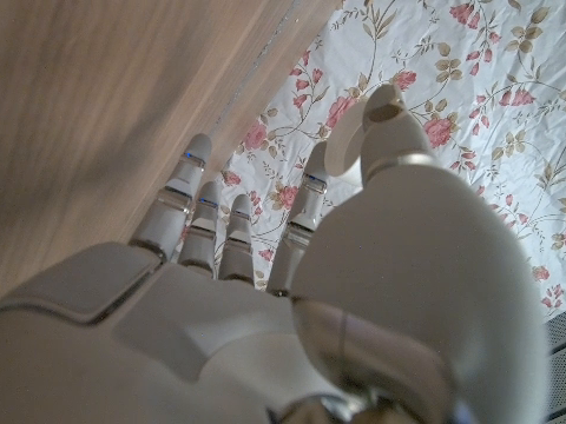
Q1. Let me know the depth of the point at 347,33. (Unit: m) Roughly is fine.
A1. 0.51 metres.

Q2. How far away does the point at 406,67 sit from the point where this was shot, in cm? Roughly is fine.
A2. 52 centimetres.

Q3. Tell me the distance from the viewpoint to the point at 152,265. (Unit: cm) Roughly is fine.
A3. 8 centimetres.

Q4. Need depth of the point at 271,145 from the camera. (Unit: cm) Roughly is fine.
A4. 58 centimetres.

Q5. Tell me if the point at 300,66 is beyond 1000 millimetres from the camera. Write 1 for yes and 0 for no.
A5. 0

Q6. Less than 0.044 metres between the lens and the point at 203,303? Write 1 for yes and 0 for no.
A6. 0

